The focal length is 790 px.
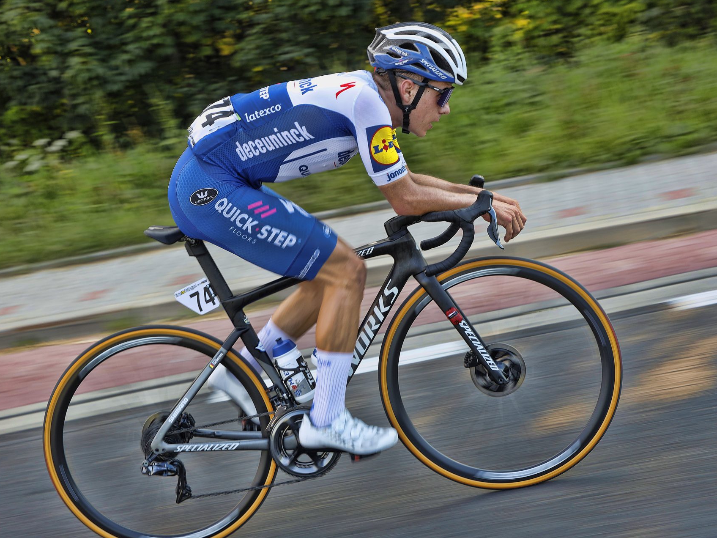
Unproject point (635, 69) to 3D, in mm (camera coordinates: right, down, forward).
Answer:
(3011, -2165, 8698)

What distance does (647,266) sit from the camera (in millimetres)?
5351

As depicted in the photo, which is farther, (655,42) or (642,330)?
(655,42)

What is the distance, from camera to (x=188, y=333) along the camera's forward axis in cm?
310

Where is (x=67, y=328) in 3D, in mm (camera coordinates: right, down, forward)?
(-2080, 427, 5640)

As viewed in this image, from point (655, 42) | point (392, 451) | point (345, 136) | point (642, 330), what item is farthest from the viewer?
point (655, 42)

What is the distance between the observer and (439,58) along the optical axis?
2871 mm

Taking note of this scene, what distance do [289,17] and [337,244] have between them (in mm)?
8540

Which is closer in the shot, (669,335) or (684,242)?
(669,335)

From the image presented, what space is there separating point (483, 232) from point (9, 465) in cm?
375

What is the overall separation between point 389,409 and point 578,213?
11.7 ft

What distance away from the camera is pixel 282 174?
121 inches

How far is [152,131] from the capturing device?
11488 millimetres

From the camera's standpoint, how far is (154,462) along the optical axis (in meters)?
3.15

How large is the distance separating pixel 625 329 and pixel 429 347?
1438 millimetres

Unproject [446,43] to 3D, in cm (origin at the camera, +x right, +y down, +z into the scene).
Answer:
(32, -81, 287)

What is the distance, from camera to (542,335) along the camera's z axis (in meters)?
3.19

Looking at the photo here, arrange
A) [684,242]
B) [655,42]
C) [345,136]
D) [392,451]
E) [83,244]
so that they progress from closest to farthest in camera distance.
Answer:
[345,136] < [392,451] < [684,242] < [83,244] < [655,42]

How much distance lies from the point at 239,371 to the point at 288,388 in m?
0.21

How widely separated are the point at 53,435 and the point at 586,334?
7.08 feet

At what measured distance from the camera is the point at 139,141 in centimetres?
1006

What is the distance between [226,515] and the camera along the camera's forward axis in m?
3.26

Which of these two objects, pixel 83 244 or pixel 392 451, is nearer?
pixel 392 451
